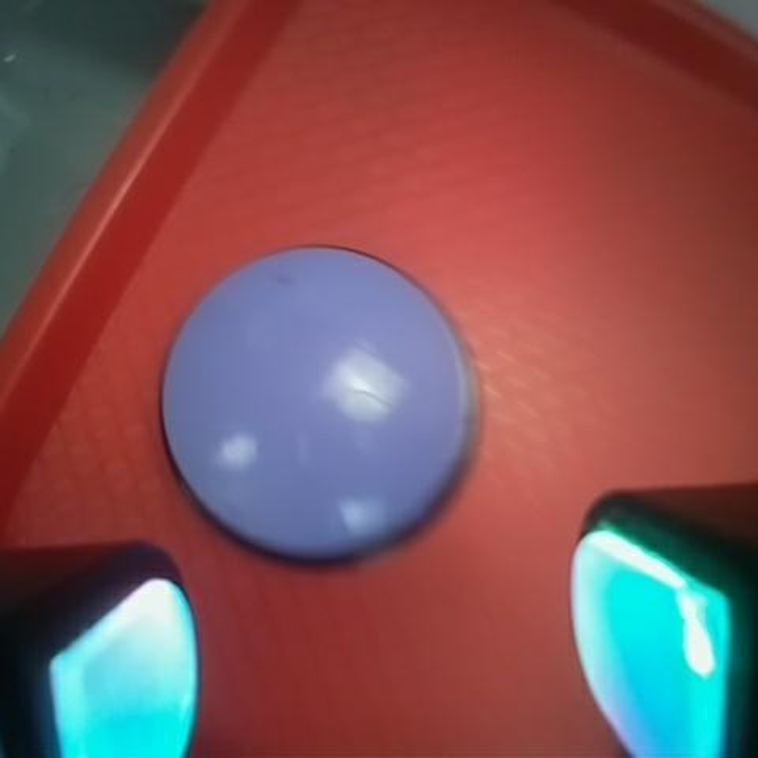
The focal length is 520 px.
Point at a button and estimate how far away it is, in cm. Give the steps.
Position in the image: (318, 400)
Edge pixels: (227, 276), (407, 532)
Span in the image = sqrt((407 - 227)^2 + (532 - 276)^2) = 313 px
Real span: about 7.3 cm
Depth = focal length * real span / span in the image = 520 * 7.3 / 313 = 12.1 cm
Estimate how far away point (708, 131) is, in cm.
17.7
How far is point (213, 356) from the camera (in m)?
0.12
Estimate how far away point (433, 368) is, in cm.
12.1
